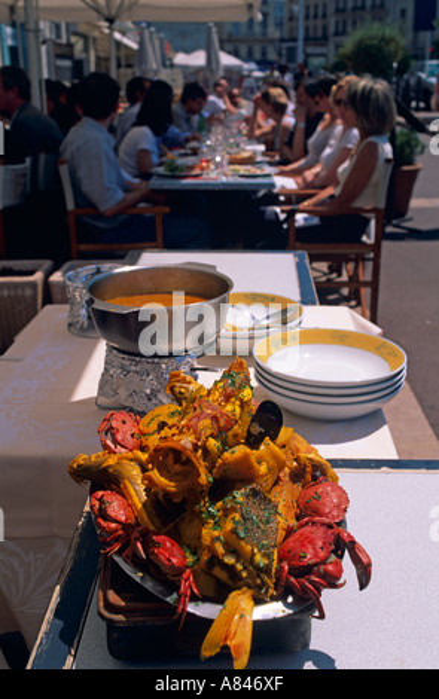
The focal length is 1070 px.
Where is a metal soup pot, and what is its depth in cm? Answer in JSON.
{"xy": [161, 317], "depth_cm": 155.0}
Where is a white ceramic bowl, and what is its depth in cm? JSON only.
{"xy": [329, 357], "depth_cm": 189.2}
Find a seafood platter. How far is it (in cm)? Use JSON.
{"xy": [219, 509], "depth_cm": 121.9}
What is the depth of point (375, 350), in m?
1.878
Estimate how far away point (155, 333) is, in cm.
157.7
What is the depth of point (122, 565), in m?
1.218
